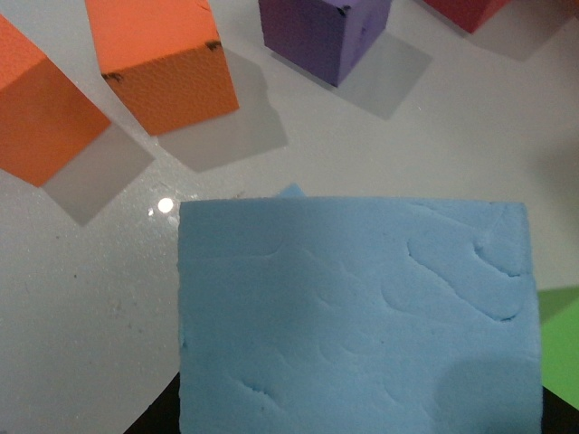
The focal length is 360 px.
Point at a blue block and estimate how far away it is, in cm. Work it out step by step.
Position in the image: (340, 316)
Edge pixels: (180, 315), (537, 315)
Span in pixels = 537 − 180 = 357 px
True span ≈ 6.0 cm
Depth = focal length × true span / span in pixels = 360 × 6.0 / 357 = 6.1 cm
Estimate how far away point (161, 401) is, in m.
0.07
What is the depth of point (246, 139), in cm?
22.8
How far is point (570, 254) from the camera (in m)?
0.20
